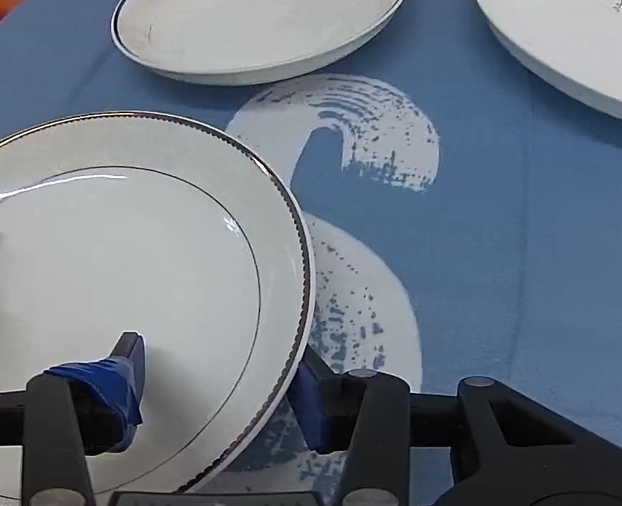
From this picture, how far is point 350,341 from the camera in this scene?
18.5 cm

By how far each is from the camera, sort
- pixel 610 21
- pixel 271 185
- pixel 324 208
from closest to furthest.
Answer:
pixel 271 185, pixel 324 208, pixel 610 21

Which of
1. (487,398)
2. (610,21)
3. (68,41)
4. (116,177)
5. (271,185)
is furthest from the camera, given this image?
(68,41)

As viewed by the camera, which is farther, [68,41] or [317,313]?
[68,41]

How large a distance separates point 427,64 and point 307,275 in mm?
175

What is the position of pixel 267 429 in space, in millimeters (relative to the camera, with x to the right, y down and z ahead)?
(-13, 56, 162)

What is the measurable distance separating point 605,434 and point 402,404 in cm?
11.3

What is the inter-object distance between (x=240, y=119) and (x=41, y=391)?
198 mm

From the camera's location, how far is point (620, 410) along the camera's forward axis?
15.6 centimetres

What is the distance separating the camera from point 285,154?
0.783 ft

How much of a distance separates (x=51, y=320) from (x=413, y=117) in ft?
0.59

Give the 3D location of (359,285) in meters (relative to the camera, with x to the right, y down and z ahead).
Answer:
(0.018, 0.012, 0.196)

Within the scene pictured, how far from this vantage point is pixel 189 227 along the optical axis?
0.547 ft

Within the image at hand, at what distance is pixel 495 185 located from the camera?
215 mm

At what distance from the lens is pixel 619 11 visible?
0.873 ft

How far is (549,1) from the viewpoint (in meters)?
0.28

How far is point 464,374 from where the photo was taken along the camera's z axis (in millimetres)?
172

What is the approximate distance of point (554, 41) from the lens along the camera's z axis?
10.12 inches

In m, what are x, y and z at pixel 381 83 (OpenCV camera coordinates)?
(0.037, -0.084, 0.259)

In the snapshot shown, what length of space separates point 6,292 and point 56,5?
0.33 meters

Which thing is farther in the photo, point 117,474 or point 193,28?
point 193,28

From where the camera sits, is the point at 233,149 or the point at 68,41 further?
the point at 68,41
